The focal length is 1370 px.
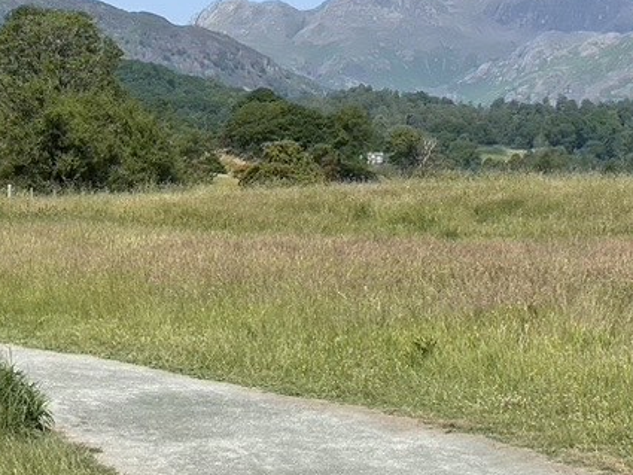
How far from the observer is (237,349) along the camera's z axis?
1458 centimetres

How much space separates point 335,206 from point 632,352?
20.8 m

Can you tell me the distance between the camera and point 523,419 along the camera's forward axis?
429 inches

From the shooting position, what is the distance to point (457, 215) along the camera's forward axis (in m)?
30.7

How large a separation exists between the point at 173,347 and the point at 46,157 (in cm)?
5623

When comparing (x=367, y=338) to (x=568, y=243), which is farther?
(x=568, y=243)

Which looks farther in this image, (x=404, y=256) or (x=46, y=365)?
(x=404, y=256)

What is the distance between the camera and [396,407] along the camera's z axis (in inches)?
468

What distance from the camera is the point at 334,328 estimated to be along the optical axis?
15.0 metres

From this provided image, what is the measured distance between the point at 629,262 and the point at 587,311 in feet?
17.2

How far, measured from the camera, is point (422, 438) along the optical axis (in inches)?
413

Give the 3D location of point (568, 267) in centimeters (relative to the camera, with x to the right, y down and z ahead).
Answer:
(345, 40, 1909)

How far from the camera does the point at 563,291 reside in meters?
16.4

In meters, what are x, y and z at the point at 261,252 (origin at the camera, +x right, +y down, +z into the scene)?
(-0.90, 0.24, 22.18)

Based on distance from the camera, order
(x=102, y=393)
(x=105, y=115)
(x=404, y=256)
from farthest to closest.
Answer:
1. (x=105, y=115)
2. (x=404, y=256)
3. (x=102, y=393)

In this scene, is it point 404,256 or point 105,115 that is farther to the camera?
point 105,115

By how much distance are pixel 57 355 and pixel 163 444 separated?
538cm

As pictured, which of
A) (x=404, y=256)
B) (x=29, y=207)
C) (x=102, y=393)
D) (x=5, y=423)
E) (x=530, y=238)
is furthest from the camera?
(x=29, y=207)

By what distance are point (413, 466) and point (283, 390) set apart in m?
3.65

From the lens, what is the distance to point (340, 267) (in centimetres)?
2011

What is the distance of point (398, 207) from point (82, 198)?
10285mm

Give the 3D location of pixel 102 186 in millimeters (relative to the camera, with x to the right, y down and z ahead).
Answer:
(-11128, -2620, 70364)

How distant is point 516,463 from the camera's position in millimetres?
9558
